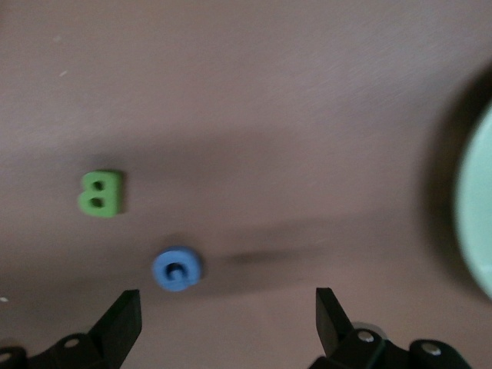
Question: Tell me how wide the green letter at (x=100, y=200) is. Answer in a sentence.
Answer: Measured across, the green letter at (x=100, y=200) comes to 0.026 metres.

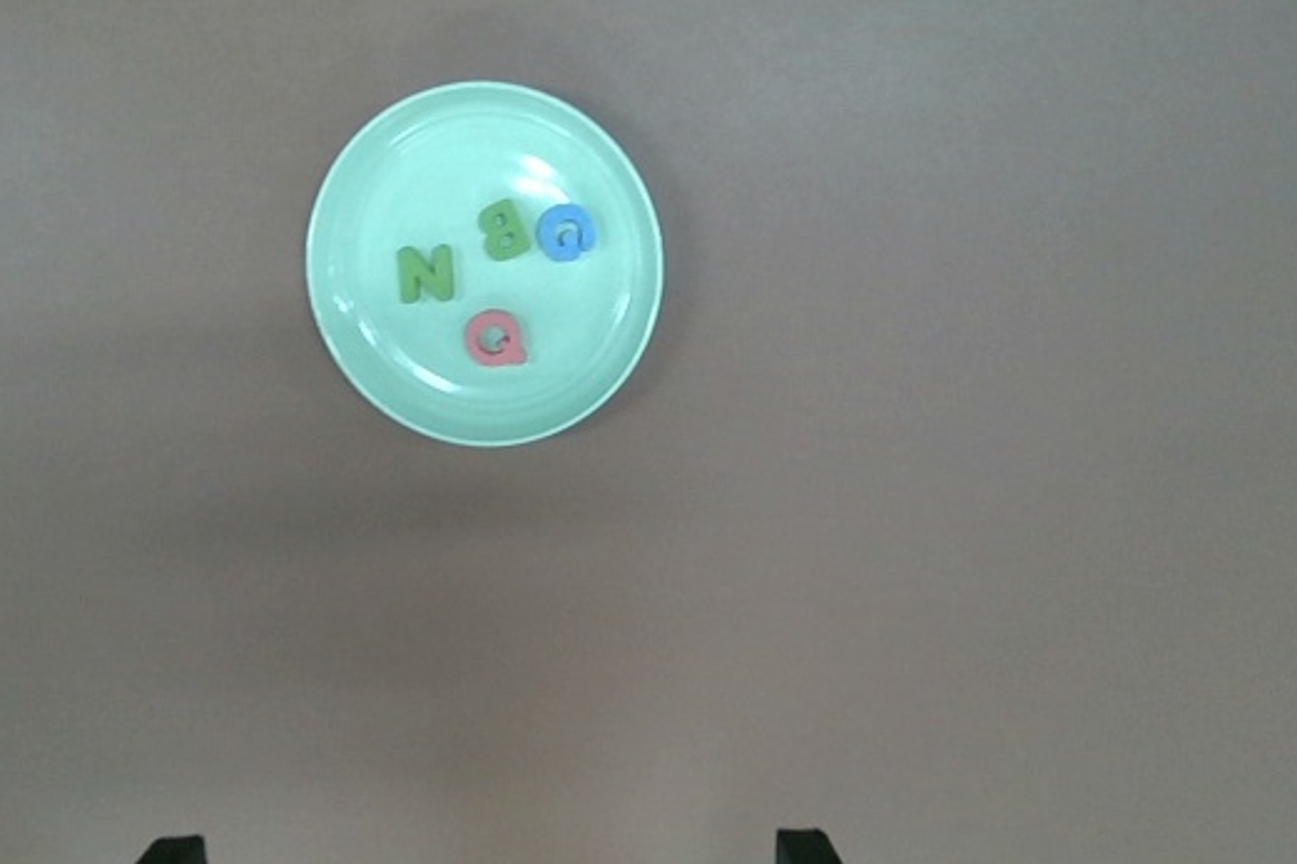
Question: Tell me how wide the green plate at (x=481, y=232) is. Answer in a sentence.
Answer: Measured across, the green plate at (x=481, y=232) comes to 0.197 metres.

